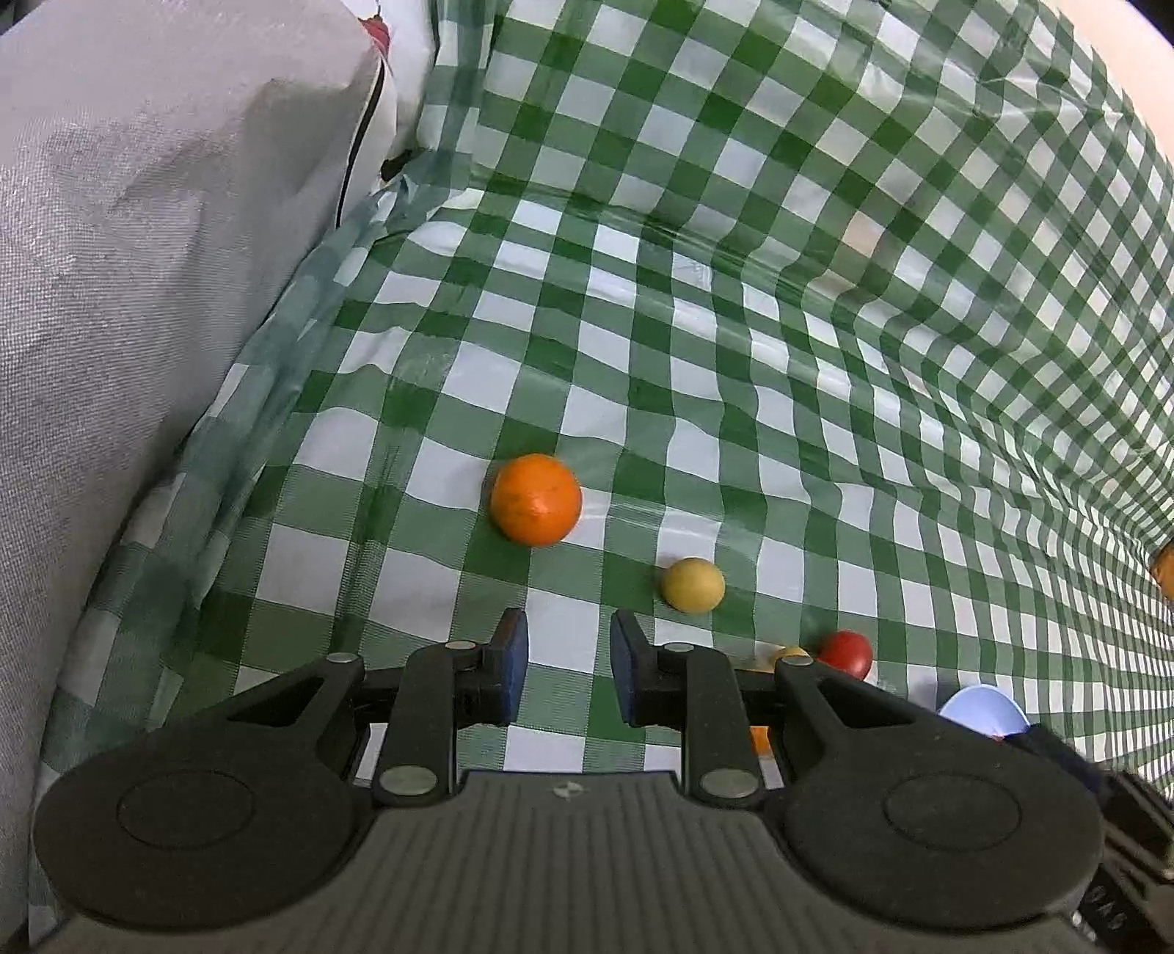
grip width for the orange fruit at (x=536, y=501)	3.9 cm.
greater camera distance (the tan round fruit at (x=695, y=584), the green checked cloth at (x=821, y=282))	The green checked cloth.
